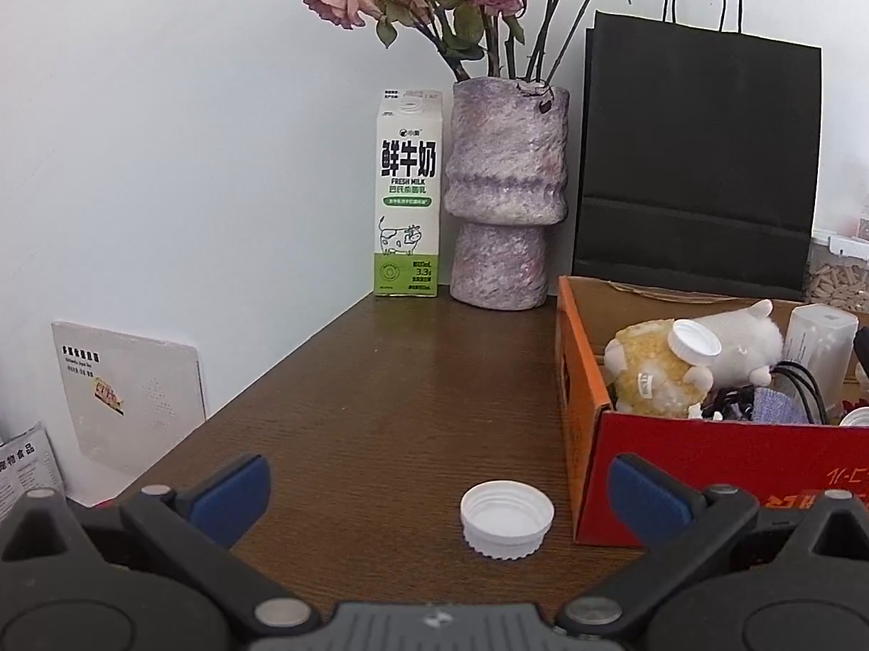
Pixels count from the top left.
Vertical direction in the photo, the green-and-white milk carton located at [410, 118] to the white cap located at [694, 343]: down.
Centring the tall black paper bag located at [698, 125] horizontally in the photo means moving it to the left.
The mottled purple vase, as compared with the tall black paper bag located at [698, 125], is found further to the left in the image.
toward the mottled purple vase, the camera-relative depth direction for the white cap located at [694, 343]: farther
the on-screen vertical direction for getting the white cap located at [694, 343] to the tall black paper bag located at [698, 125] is up
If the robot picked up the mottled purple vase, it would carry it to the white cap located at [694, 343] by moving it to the right in the frame.
